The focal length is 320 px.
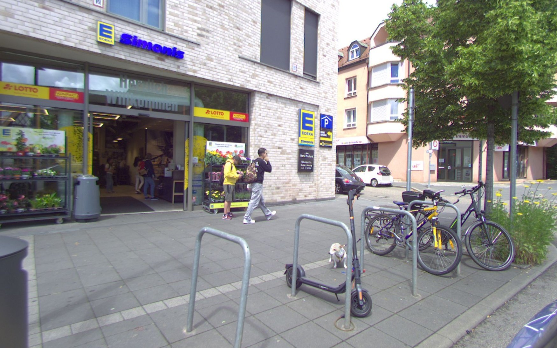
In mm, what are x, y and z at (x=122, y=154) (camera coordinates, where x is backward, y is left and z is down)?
(-21614, 10633, -1275)

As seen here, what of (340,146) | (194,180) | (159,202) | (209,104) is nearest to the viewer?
(194,180)

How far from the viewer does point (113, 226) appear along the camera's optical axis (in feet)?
22.0

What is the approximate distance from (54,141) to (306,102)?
7759 millimetres

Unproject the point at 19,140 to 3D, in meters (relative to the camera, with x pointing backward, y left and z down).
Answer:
(-6.46, 5.27, -0.65)

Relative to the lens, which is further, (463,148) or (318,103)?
(463,148)

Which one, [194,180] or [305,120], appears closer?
[194,180]

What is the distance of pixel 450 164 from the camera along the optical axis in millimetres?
24956

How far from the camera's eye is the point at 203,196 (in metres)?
9.62

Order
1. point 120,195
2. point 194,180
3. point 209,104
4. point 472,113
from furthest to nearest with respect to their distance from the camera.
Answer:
point 120,195
point 209,104
point 194,180
point 472,113

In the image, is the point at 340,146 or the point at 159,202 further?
the point at 340,146

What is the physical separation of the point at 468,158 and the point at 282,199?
777 inches

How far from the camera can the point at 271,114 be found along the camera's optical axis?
10443mm

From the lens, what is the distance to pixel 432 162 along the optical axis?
22279 mm

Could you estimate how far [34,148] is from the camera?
6.78 metres

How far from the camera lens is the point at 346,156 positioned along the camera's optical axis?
29.5 m

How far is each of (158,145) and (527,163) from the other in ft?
94.3

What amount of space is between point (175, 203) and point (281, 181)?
3626mm

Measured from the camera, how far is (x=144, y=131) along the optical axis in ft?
53.6

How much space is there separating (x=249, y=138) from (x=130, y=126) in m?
11.0

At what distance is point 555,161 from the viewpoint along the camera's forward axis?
27599 millimetres

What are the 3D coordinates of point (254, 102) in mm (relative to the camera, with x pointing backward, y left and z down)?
(-10014, 760, -2188)

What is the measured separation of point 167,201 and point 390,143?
62.6 feet
